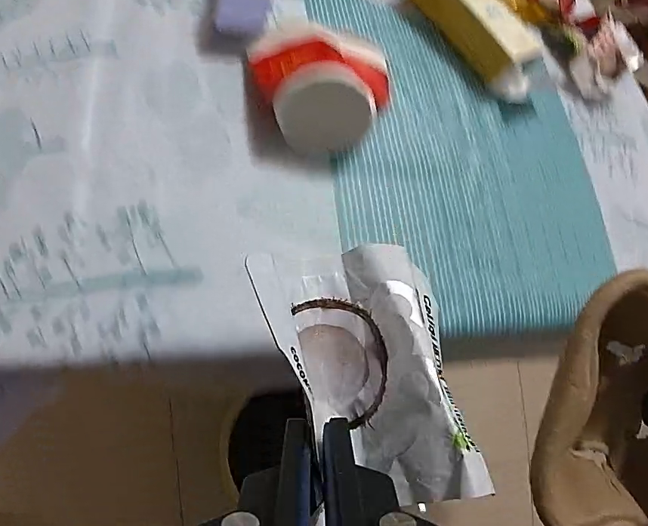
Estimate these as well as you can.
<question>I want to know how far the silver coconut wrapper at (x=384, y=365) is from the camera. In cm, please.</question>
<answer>About 12.7 cm.</answer>
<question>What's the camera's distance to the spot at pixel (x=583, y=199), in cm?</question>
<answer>About 32.3 cm from the camera.</answer>
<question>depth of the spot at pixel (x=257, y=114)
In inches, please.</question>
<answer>Approximately 10.4 in.</answer>
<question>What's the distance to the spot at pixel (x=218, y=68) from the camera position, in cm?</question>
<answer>About 26.8 cm.</answer>
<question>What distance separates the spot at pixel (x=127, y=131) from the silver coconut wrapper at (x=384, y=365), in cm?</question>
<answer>~19.7 cm</answer>
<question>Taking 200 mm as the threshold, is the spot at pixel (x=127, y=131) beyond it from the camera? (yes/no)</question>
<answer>Yes</answer>
